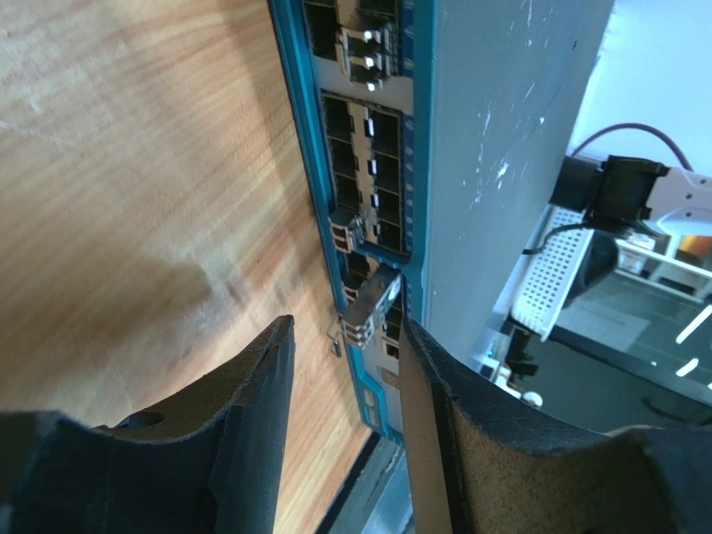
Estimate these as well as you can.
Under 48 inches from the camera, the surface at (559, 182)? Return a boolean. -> true
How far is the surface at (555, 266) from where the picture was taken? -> ~93.4 centimetres
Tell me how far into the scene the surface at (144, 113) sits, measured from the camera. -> ~9.9 centimetres
